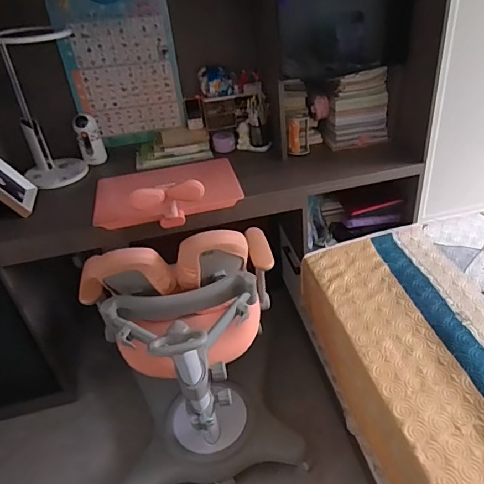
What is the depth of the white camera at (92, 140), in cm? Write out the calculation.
Edge pixels: (81, 113), (98, 165)
True size ≈ 19.7 cm
Size in the image = sqrt((98 - 81)^2 + (165 - 113)^2) = 55 px
Focal length ≈ 440 px
Depth = focal length * true size / size in the image = 440 * 19.7 / 55 = 157.6 cm
